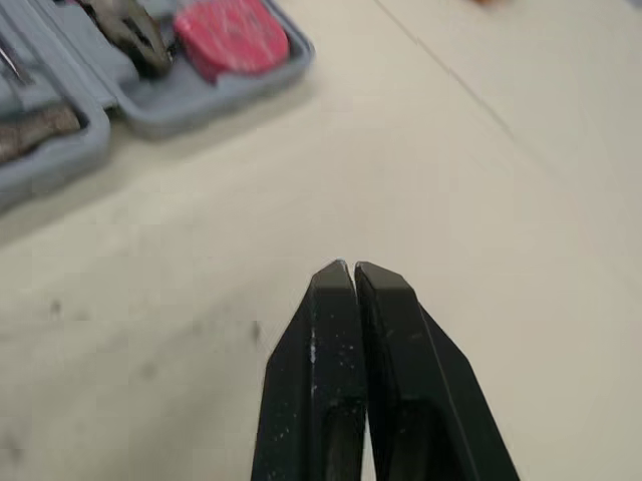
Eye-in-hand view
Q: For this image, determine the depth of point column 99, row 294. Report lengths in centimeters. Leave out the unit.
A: 15.8
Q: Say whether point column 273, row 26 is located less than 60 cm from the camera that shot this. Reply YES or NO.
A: YES
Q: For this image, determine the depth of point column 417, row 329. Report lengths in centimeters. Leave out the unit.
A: 6.8
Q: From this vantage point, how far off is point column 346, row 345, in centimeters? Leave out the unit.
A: 6.4
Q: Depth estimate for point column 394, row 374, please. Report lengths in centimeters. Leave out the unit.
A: 6.0
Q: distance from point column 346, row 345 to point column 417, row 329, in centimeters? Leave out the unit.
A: 1.3
